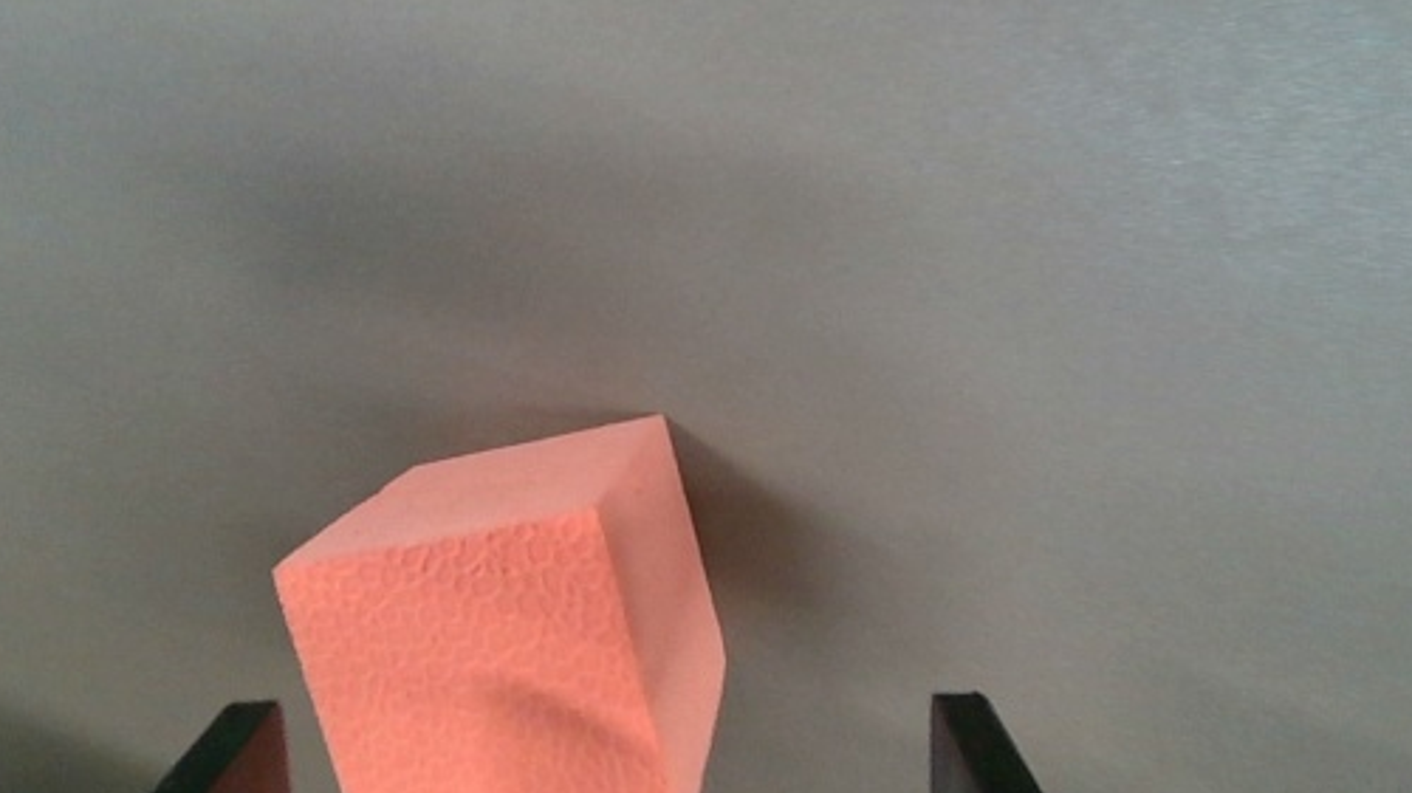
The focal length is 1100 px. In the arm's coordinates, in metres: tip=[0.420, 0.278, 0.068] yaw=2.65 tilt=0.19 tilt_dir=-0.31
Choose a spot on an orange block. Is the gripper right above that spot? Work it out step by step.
Orange block: at (504, 684)
Where the gripper would land: (622, 693)
Gap right in the image: about -0.019 m
Gap up in the image: about 0.000 m
Image right, in the arm's axes = (cos(yaw), sin(yaw)) = (cos(2.65), sin(2.65)) = (-0.882, 0.472)
Image up, in the arm's axes = (-sin(yaw), cos(yaw)) = (-0.472, -0.882)
Move = gap right * image right + gap up * image up = -0.019 * (-0.882, 0.472) + 0.000 * (-0.472, -0.882) = (0.017, -0.009) m
Goal = tip + move = (0.420, 0.278) + (0.017, -0.009) = (0.437, 0.269) m
Length of the move = sqrt(0.017^2 + (-0.009)^2) = 0.019 m
Lined up (within 0.02 m)? 0.019 < 0.02, so yes
